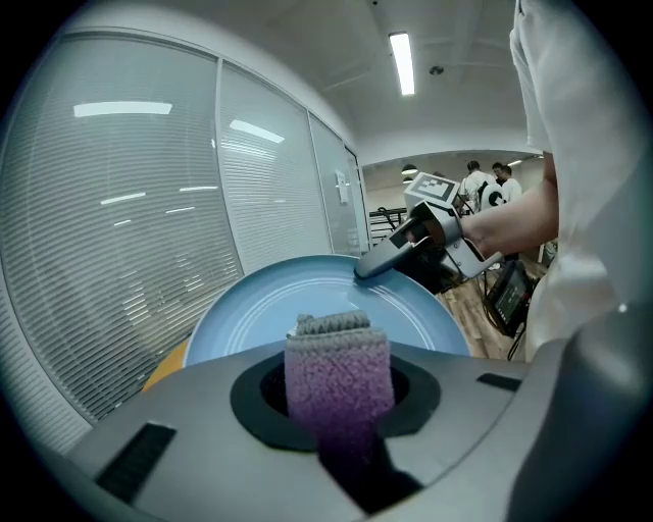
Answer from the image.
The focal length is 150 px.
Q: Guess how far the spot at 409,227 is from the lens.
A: 18.1 centimeters
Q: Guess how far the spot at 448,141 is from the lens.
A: 221.6 centimeters
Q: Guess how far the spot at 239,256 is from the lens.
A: 77.8 centimeters
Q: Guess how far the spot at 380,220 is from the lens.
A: 368.2 centimeters
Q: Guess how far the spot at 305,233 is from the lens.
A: 132.9 centimeters
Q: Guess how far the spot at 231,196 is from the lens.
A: 72.6 centimeters
